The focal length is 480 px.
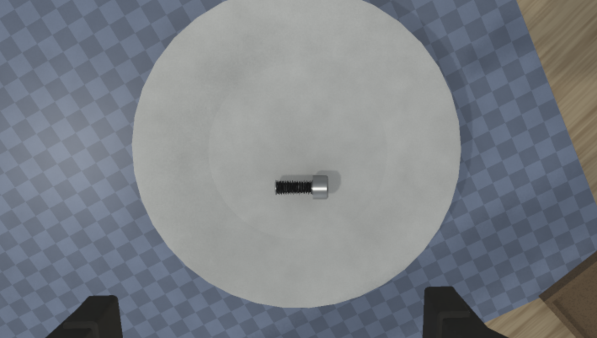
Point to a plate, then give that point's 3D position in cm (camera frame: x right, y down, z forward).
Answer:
[296, 122], at (-0.1, -3.6, 37.4)

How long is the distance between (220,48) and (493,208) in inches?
9.81

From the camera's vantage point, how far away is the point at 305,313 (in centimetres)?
41.8

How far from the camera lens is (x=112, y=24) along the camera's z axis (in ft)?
1.196

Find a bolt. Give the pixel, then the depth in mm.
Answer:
(312, 187), 371 mm

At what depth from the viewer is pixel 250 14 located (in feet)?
1.121

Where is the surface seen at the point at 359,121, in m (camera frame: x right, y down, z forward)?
(0.047, -0.036, 0.373)

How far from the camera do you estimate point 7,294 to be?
0.420 m

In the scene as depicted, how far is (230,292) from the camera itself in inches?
15.27

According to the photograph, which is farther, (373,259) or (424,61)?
(373,259)

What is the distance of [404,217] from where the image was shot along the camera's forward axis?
380 millimetres

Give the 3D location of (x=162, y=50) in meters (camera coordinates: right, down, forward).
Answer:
(-0.101, -0.088, 0.368)

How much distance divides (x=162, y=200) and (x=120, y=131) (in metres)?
0.063

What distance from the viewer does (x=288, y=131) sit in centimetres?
37.6

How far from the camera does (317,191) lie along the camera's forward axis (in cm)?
36.8

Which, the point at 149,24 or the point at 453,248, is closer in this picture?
the point at 149,24

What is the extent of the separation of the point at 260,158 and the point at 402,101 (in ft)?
0.384

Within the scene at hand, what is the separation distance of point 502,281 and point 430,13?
230 millimetres
